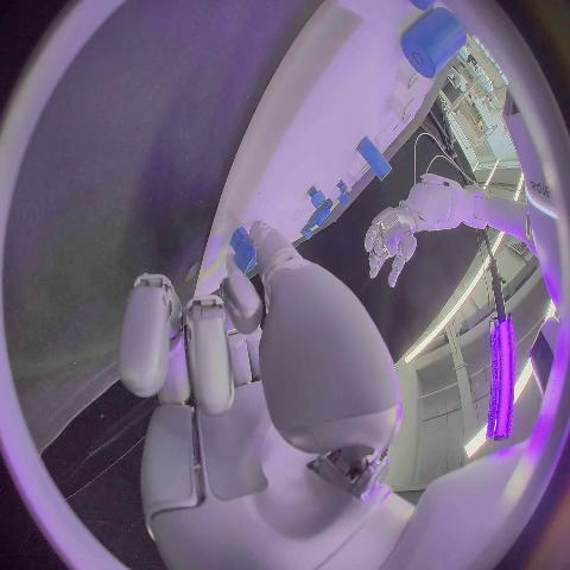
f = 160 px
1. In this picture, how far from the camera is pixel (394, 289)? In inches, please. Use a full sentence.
Pixel (394, 289) appears at a camera distance of 40.3 in.
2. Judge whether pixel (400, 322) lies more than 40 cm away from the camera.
yes
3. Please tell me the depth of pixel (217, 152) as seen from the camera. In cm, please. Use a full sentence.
From the lens, pixel (217, 152) is about 6.2 cm away.
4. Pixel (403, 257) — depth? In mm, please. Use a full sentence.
The depth of pixel (403, 257) is 289 mm.
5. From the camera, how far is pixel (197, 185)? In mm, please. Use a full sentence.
In this image, the depth of pixel (197, 185) is roughly 69 mm.
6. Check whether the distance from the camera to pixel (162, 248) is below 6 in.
yes
